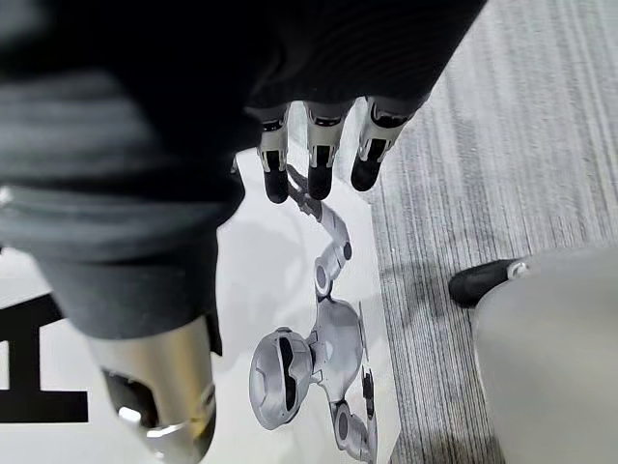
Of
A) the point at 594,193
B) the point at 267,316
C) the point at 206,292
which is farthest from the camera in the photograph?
the point at 594,193

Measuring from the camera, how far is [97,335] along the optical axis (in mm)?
61

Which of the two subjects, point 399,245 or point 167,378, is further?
point 399,245

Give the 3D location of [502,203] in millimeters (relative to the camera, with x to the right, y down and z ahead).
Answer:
(375, -74, 531)

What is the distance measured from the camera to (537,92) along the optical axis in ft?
1.768

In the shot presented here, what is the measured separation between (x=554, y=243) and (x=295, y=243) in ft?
1.653

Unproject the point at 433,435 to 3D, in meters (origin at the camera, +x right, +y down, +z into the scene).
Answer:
(0.249, 0.359, 0.535)

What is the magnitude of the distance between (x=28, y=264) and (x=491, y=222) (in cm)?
62.3

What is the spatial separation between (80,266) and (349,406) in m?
0.350

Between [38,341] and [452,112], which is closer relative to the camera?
[38,341]

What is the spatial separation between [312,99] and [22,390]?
15.2 cm

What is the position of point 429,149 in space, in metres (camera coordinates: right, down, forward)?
(0.261, -0.189, 0.579)

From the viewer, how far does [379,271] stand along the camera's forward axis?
1.936 feet

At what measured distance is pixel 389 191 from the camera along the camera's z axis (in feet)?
1.956

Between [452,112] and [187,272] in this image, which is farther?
[452,112]

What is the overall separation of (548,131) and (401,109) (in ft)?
2.051

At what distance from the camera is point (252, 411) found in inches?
7.98

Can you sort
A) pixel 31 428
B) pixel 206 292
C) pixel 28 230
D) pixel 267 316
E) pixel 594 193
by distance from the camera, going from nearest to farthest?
1. pixel 28 230
2. pixel 206 292
3. pixel 31 428
4. pixel 267 316
5. pixel 594 193

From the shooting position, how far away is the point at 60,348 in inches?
4.91

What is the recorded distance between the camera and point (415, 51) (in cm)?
6.2

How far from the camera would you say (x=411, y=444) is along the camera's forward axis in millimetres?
549

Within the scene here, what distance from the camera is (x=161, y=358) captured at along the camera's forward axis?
0.066 m

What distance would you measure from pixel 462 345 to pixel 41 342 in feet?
1.944
